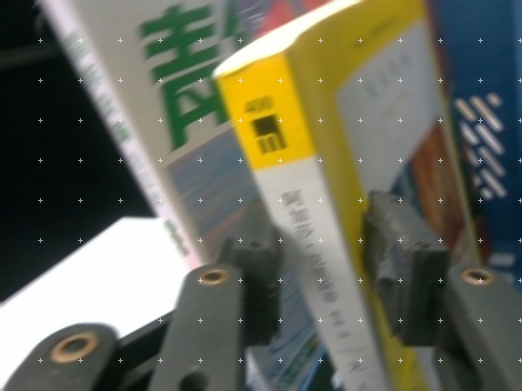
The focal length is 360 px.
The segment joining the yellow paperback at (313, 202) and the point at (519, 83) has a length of 8.8 inches.
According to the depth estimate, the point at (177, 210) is 6.5 inches from the camera.
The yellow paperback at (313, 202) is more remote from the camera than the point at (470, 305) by 1.0 inches.
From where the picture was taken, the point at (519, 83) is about 8.7 inches away.
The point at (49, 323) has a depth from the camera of 18.2 inches.
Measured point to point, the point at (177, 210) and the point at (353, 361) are 3.9 inches apart.
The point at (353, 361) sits 4.0 inches from the camera.
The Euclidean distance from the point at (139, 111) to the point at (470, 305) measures 5.3 inches.
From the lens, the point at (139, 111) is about 5.8 inches away.
